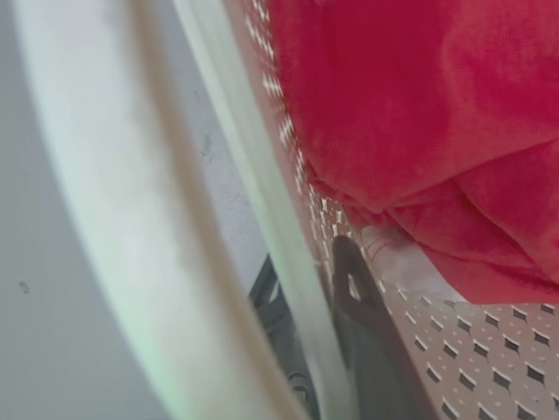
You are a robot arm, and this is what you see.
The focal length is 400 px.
Query: what is distance of the spot at (41, 312) to the camera
A rough figure will do. Spell it out.
Result: Forty-one centimetres.
Query: What's the distance between the spot at (52, 388) and the spot at (0, 232)? A rough figure will do. Spell it out.
Result: Seventeen centimetres.
Query: Depth to the spot at (9, 217), please. A rough figure will do. Spell it out.
Result: Forty centimetres.
Query: Tell me how far into the scene the spot at (52, 388) sits, measured from the camera. A rough figure will do. Spell it out.
Result: Forty-three centimetres.
